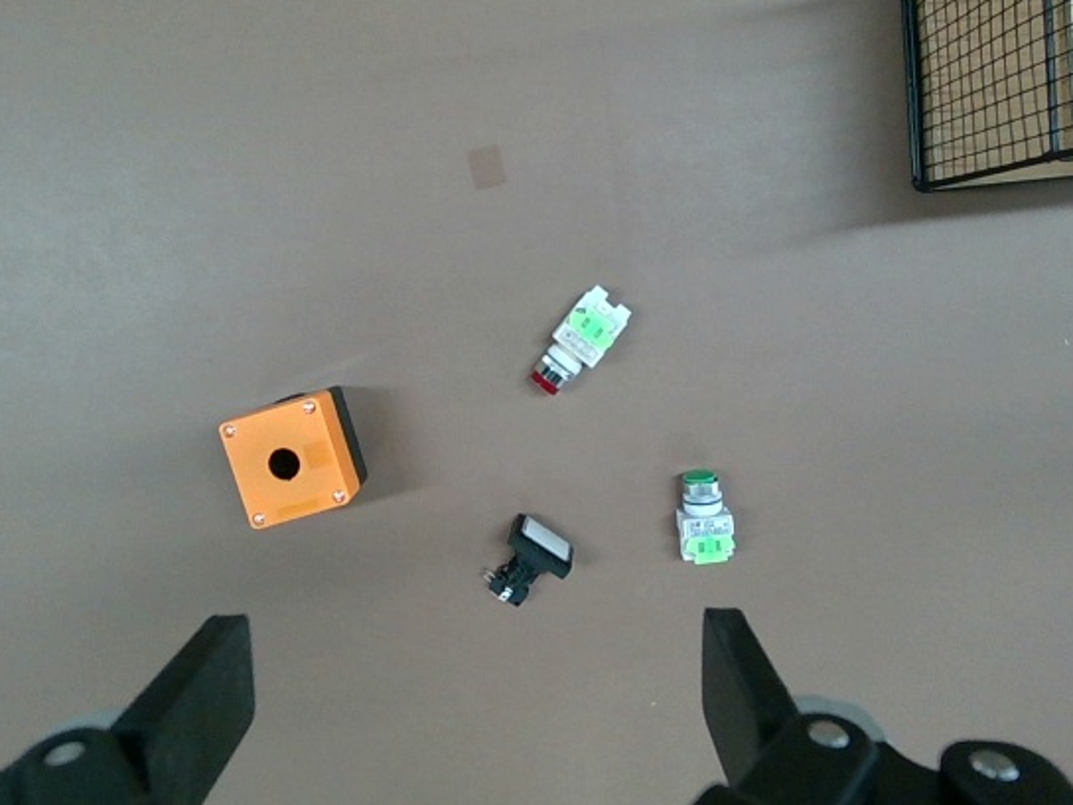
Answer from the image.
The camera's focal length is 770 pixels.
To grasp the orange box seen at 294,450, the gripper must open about 9 cm.
